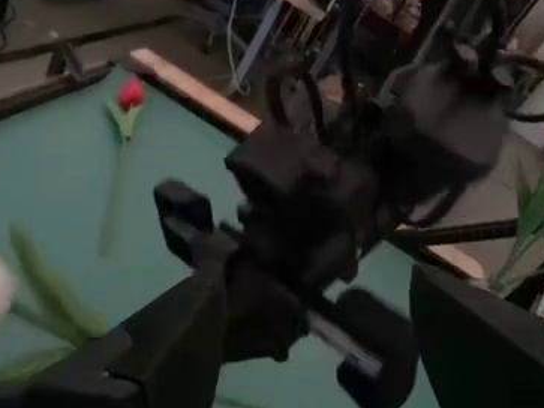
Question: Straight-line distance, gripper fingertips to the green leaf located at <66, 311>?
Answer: about 14.2 inches

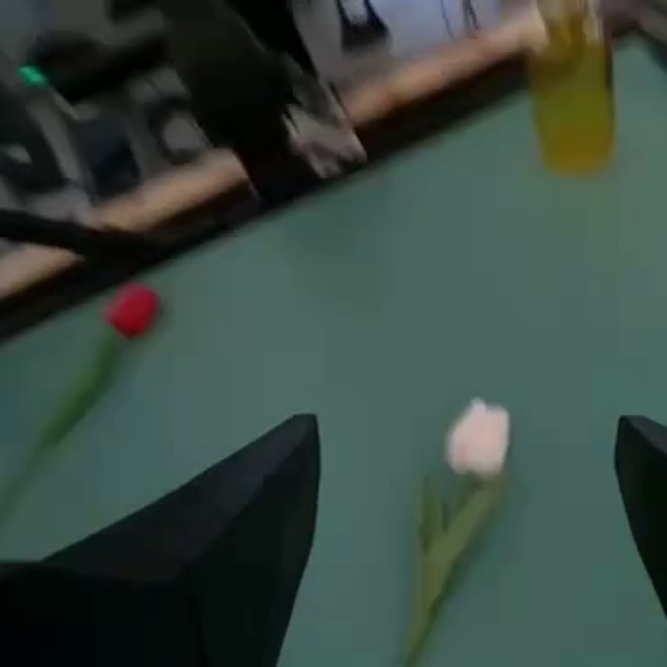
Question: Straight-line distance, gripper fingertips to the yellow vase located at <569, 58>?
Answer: about 15.6 inches

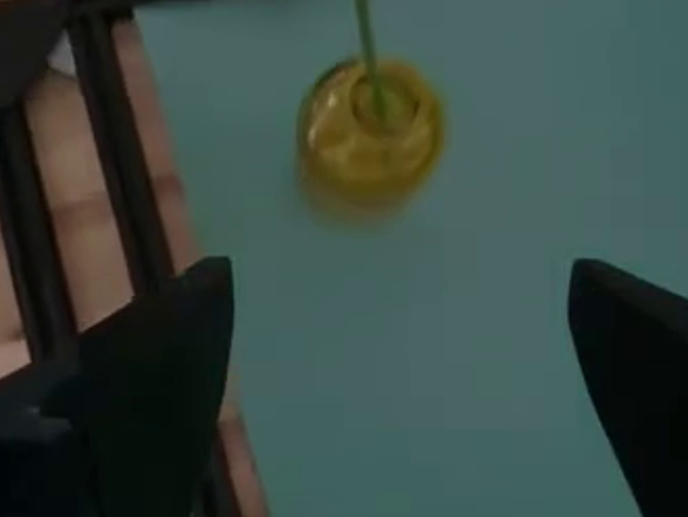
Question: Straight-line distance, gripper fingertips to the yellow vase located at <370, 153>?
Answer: about 6.7 inches

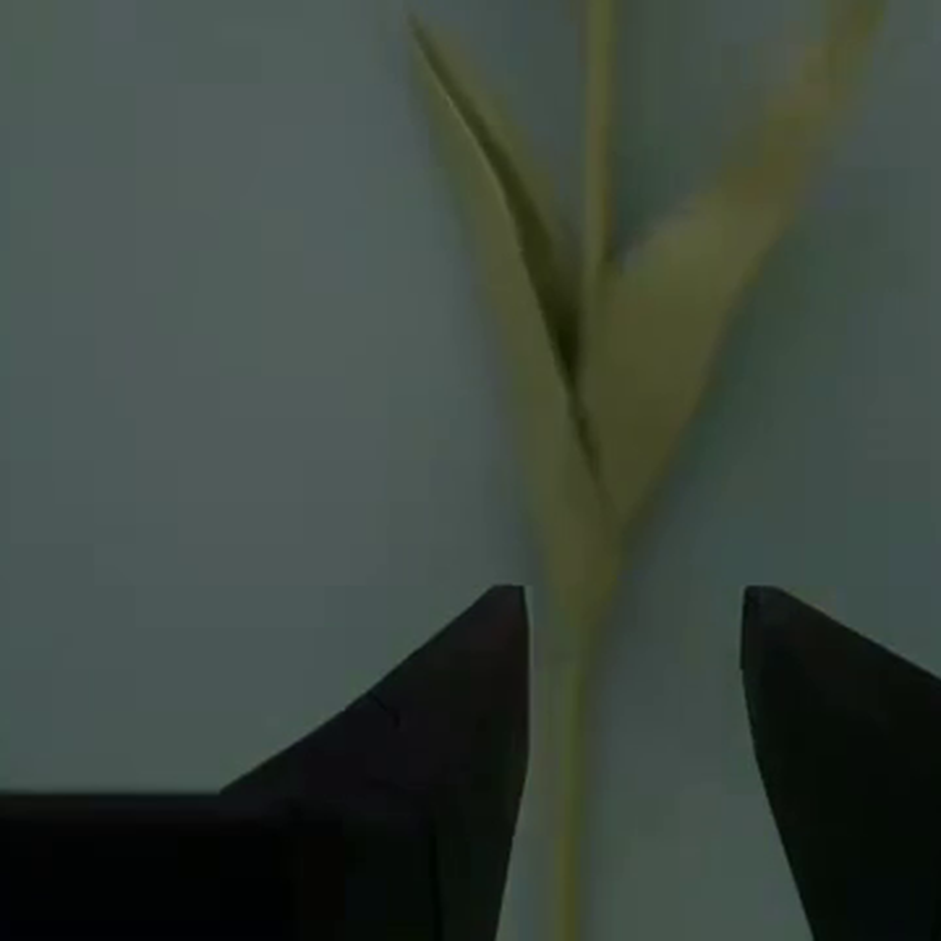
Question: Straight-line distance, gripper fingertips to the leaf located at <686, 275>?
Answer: about 2.0 inches

